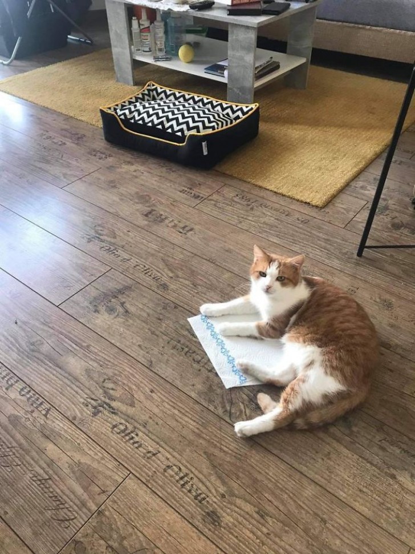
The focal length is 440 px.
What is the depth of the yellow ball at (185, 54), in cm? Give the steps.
Edge pixels: (186, 43), (186, 63)
Actual size ~ 12.3 cm
Apparent size = 63 - 43 = 20 px
Distance = focal length * actual size / apparent size = 440 * 12.3 / 20 = 270.6 cm
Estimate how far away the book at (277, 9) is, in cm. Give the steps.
Edge pixels: (262, 7), (288, 8)
Actual size ~ 14.2 cm
Apparent size = sqrt((288 - 262)**2 + (8 - 7)**2) = 26 px
Distance = focal length * actual size / apparent size = 440 * 14.2 / 26 = 240.3 cm
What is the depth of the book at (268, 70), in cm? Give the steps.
Edge pixels: (254, 76), (279, 62)
Actual size ~ 16.7 cm
Apparent size = sqrt((279 - 254)**2 + (76 - 62)**2) = 29 px
Distance = focal length * actual size / apparent size = 440 * 16.7 / 29 = 253.4 cm
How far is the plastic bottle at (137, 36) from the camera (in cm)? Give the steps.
Edge pixels: (134, 16), (137, 52)
Actual size ~ 23.2 cm
Apparent size = sqrt((137 - 134)**2 + (52 - 16)**2) = 36 px
Distance = focal length * actual size / apparent size = 440 * 23.2 / 36 = 283.6 cm
